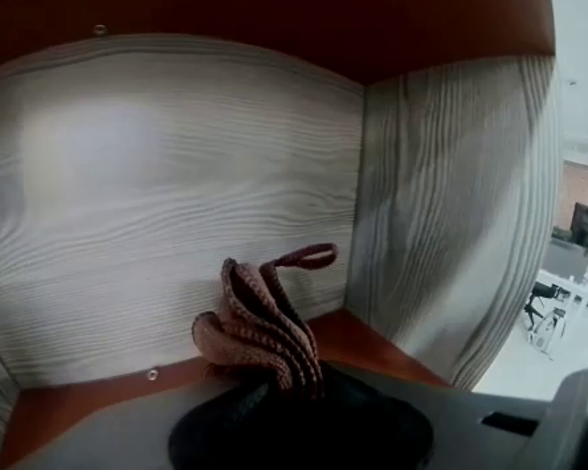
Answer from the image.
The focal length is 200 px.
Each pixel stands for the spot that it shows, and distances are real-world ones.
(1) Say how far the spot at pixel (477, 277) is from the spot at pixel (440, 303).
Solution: approx. 30 millimetres
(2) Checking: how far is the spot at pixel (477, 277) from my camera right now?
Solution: approx. 87 millimetres
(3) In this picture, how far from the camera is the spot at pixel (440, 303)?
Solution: approx. 106 millimetres
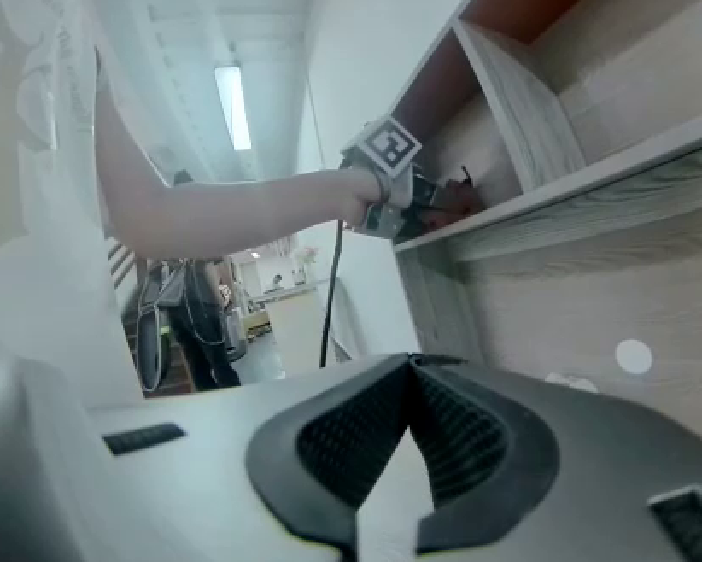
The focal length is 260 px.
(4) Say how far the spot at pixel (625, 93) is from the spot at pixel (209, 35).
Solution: approx. 2591 millimetres
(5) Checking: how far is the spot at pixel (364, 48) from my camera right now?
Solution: approx. 718 millimetres
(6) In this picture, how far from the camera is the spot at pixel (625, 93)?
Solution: approx. 120 millimetres
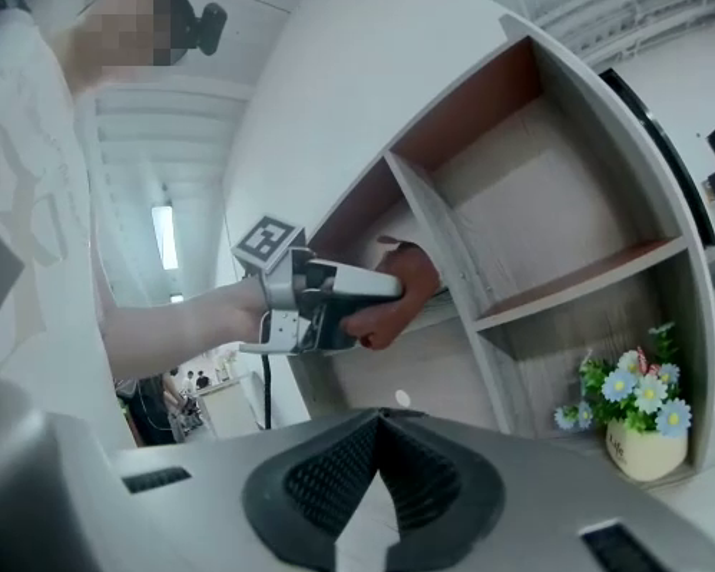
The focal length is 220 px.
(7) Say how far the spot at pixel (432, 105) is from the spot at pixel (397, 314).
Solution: approx. 278 millimetres
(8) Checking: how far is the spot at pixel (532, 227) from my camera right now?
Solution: approx. 270 millimetres
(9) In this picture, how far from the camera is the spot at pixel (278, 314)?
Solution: approx. 218 millimetres
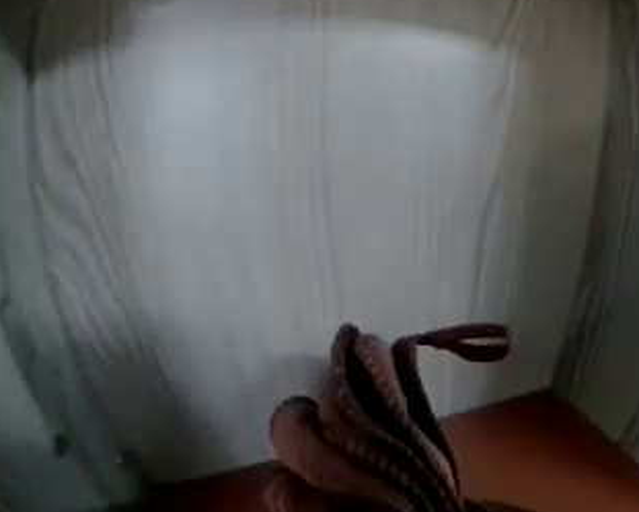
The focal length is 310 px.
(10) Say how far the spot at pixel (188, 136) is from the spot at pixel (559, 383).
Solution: approx. 223 millimetres
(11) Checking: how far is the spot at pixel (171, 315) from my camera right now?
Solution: approx. 126 millimetres
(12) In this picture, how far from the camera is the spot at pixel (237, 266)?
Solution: approx. 125 millimetres
